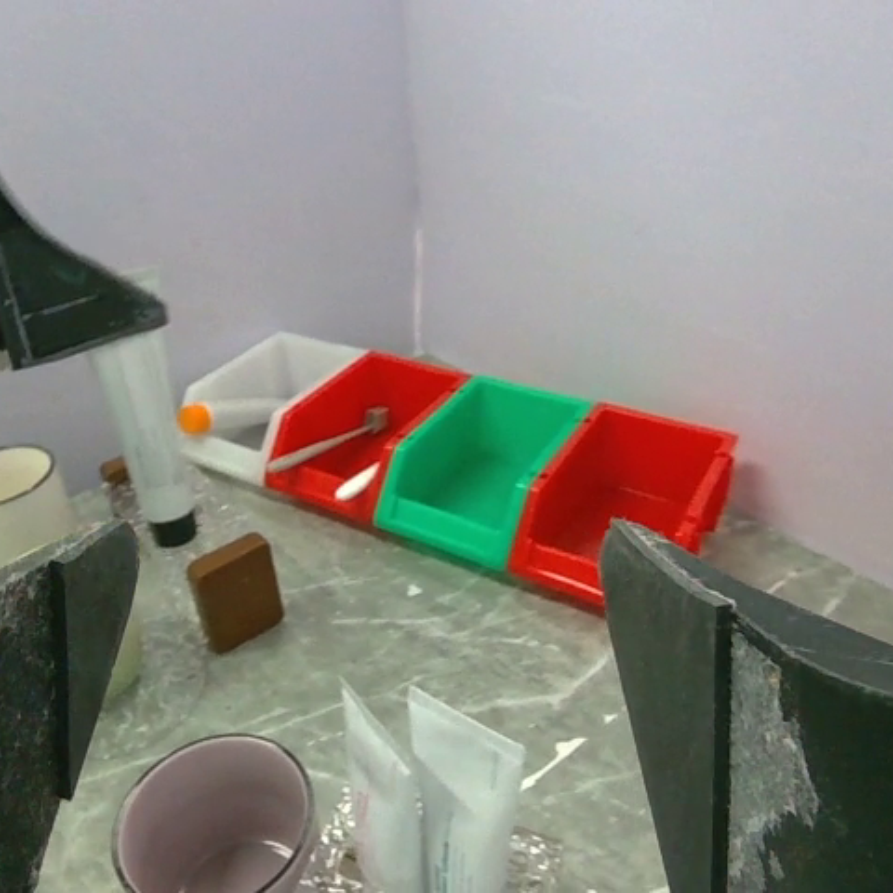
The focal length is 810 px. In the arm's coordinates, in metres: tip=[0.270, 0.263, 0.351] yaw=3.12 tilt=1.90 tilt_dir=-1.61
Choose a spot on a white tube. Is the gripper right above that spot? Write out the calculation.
White tube: pixel (466, 758)
Where the gripper would land: below the image
Error right in the image ≈ 0.022 m
Error up in the image ≈ 0.075 m
Image right, in the arm's axes = (cos(yaw), sin(yaw)) = (cos(3.12), sin(3.12)) = (-1.000, 0.022)
Image up, in the arm's axes = (-sin(yaw), cos(yaw)) = (-0.022, -1.000)
Move = error right * image right + error up * image up = 0.022 * (-1.000, 0.022) + 0.075 * (-0.022, -1.000) = (-0.024, -0.075) m
Target = tip + move = (0.270, 0.263) + (-0.024, -0.075) = (0.246, 0.188) m
Length of the move = sqrt((-0.024)^2 + (-0.075)^2) = 0.079 m
Lined up (within 0.02 m)? 0.079 >= 0.02, so no
